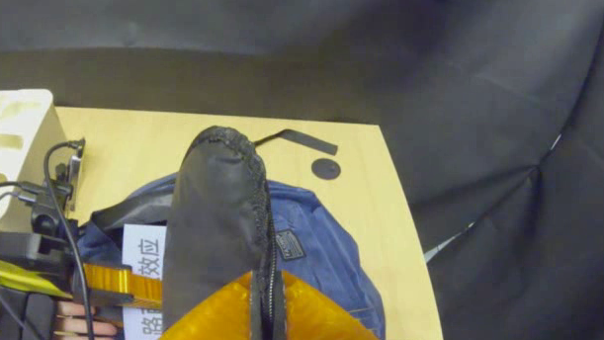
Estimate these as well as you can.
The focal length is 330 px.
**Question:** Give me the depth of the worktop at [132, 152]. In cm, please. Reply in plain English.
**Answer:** The worktop at [132, 152] has a depth from the camera of 58.9 cm.

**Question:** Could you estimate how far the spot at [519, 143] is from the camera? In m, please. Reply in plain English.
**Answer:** From where the picture was taken, the spot at [519, 143] is about 0.615 m away.

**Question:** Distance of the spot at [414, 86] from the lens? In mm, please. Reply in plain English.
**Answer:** Looking through the camera, the spot at [414, 86] is about 598 mm away.

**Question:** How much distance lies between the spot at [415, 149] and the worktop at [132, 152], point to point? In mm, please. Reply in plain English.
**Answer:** As the crow flies, the spot at [415, 149] to the worktop at [132, 152] is 606 mm.

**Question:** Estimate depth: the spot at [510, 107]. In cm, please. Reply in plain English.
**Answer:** Along the camera's viewing axis, the spot at [510, 107] is 56.3 cm out.

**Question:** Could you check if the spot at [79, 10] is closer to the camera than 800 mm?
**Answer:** yes

